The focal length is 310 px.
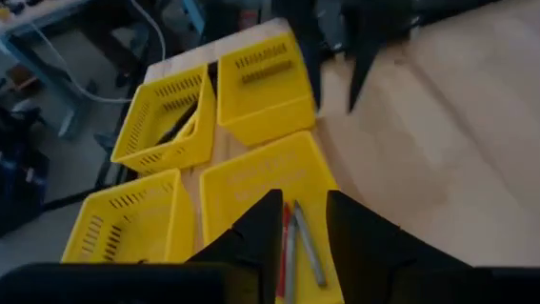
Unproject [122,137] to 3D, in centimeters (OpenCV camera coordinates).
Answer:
(-18.4, -1.8, 39.0)

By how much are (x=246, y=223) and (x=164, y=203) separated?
0.287m

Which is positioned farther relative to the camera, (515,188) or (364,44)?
(515,188)

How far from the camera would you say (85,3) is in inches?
80.26

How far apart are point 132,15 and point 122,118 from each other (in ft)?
2.271

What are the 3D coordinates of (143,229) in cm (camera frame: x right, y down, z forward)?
(-14.0, 8.6, 34.6)

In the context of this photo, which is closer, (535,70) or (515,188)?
(515,188)

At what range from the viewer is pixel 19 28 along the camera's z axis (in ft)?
5.532

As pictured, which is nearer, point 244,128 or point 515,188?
point 515,188

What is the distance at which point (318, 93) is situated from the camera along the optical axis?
231 millimetres

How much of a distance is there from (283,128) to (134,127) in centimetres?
20.4

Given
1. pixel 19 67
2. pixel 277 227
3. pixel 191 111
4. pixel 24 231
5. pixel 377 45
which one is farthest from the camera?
pixel 19 67

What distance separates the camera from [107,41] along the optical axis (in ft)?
7.297

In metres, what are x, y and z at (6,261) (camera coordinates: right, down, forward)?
(-1.359, 0.565, 1.628)

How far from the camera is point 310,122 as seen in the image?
357mm

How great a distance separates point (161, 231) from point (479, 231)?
303mm

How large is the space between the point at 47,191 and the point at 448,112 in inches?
88.86

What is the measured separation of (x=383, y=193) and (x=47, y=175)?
2341mm

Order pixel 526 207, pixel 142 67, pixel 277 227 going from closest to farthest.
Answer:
pixel 277 227 → pixel 526 207 → pixel 142 67

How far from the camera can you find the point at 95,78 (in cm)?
278.0

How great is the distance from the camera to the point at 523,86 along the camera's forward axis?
0.311 metres

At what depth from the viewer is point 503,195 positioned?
0.248 meters

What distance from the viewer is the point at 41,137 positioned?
7.885 feet
